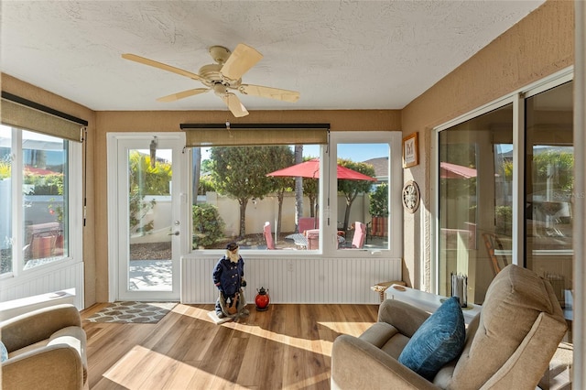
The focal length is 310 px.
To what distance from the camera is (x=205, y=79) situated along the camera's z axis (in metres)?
2.07

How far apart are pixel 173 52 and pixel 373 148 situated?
7.99ft

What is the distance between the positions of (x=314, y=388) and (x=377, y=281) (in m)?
1.81

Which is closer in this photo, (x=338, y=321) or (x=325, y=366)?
(x=325, y=366)

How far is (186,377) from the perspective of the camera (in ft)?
7.54

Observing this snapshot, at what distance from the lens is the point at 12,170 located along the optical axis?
2.79 m

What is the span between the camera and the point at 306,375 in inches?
91.0

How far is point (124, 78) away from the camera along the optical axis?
8.94ft

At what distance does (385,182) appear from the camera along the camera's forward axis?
12.4 ft

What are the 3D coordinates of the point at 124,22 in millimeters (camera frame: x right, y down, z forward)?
(-1015, -1043, 1875)

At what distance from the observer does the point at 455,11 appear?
70.2 inches

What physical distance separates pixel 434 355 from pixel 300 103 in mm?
2745

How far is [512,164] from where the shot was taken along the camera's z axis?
6.84ft

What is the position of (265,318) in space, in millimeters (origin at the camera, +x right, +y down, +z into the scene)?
(-286, 1304, 3287)

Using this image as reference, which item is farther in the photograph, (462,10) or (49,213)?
(49,213)

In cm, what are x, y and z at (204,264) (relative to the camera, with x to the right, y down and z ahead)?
(-106, 83, 372)

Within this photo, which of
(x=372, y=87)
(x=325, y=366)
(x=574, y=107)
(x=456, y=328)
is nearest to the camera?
(x=574, y=107)

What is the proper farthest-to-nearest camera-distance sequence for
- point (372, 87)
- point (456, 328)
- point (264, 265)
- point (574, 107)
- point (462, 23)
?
point (264, 265), point (372, 87), point (462, 23), point (456, 328), point (574, 107)

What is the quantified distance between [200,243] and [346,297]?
1901 millimetres

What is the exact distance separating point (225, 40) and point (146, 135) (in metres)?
2.16

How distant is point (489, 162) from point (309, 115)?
78.7 inches

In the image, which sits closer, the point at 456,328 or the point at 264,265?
the point at 456,328

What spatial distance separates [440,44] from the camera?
216 cm
